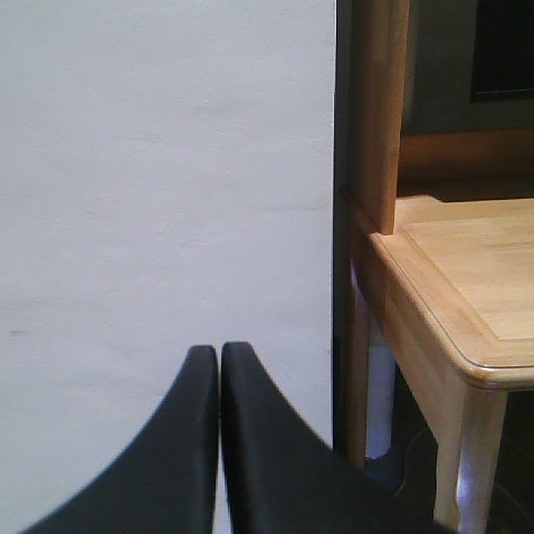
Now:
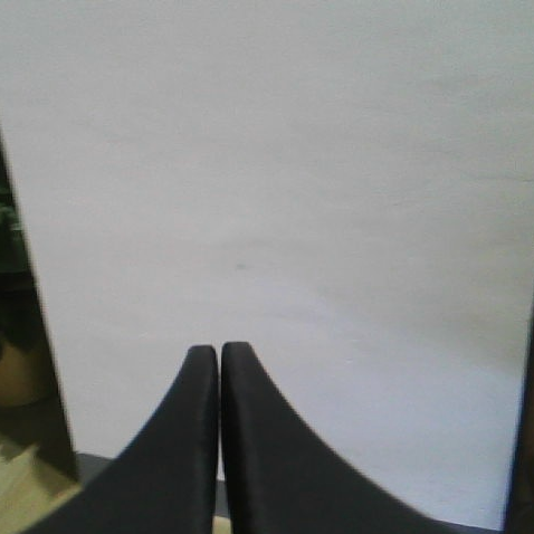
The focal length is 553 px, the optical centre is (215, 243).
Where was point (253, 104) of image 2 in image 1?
[1, 137]
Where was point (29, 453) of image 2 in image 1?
out of view
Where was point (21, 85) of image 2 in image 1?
out of view
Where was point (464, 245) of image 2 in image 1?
[258, 281]
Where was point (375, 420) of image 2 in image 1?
hidden
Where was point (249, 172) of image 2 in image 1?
[10, 219]
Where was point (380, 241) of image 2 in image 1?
[172, 286]
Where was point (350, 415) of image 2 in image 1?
hidden
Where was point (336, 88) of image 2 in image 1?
[98, 117]
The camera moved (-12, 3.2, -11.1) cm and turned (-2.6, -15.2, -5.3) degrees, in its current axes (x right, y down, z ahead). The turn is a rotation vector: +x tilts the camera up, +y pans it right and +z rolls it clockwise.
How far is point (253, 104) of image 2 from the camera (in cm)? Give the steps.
Match in image 1: (1, 137)
Lens distortion: small
With the camera's turn undone = (1, 137) rotated by (2.6, 15.2, 5.3) degrees = (167, 106)
Parallax in x = 167 − 253 = -86 px
Pixels from centre = 167 − 215 = -48 px
Depth = (focal length × move right − pixels from centre × move ahead) / parallax = (553 × (-12) − (-48) × (-11.1)) / (-86) = (-6636 − 532.8) / (-86) = -7168.8 / (-86) = 83.4 cm
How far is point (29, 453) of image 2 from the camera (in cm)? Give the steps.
Match in image 1: out of view, so can't triangulate
Depth ≈ 145.5 cm
